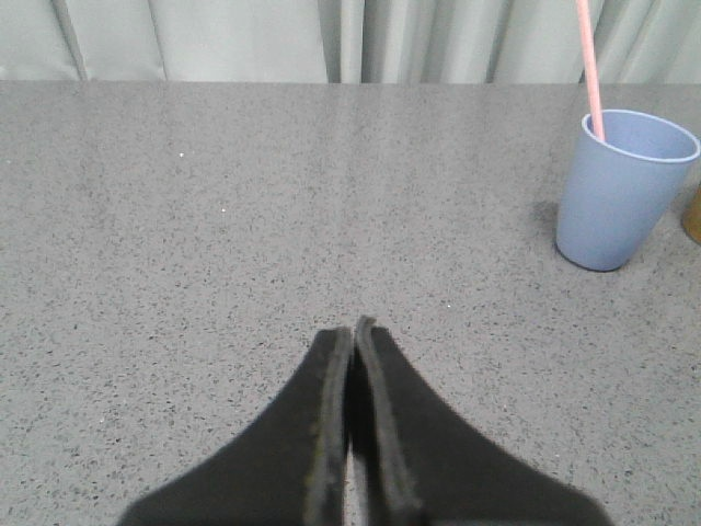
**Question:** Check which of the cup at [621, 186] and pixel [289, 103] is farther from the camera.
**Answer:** I think pixel [289, 103].

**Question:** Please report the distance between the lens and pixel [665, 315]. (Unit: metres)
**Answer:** That's 0.39 m.

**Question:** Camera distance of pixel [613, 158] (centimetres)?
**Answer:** Around 36 cm.

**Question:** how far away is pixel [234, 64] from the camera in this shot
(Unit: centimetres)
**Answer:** It's 66 cm away.

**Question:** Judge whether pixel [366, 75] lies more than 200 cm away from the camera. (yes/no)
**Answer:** no

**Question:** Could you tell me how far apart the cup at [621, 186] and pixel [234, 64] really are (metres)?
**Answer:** Around 0.47 m, point to point.

